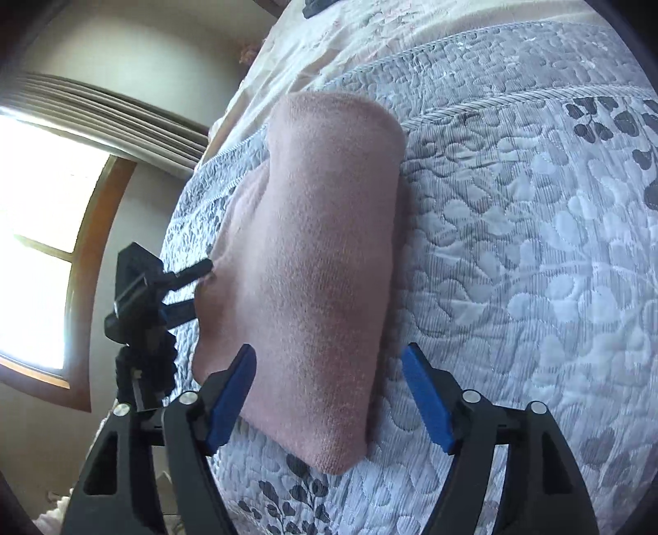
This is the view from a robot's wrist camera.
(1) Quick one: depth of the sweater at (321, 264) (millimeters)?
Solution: 152 millimeters
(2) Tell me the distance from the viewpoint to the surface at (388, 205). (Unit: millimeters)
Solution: 172 millimeters
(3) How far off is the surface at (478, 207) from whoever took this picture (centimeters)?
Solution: 15.8 centimeters
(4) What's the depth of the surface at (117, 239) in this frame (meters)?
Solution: 0.979 meters
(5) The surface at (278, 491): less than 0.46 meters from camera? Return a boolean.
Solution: true
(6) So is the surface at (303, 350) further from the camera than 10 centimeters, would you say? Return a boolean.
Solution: true
